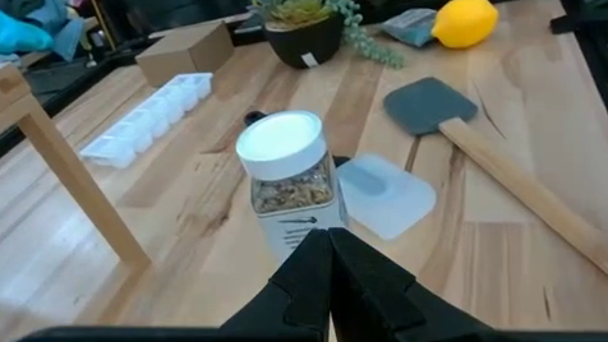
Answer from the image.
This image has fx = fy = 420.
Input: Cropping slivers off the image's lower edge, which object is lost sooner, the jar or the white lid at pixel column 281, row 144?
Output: The jar.
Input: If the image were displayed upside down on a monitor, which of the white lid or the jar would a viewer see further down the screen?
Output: The white lid.
